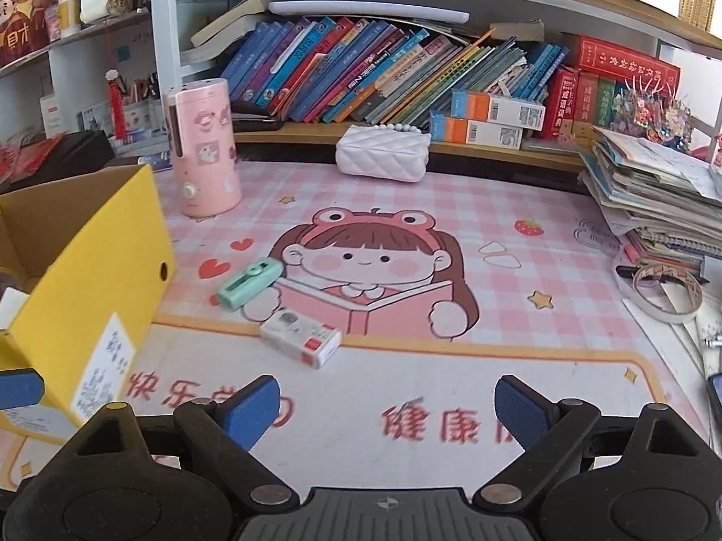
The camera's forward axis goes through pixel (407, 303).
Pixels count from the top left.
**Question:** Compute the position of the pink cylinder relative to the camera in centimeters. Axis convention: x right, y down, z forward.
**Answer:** (-21.1, -16.0, 40.0)

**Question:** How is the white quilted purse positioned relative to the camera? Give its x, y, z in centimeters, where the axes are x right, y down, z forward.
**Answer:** (-0.5, -18.1, 50.2)

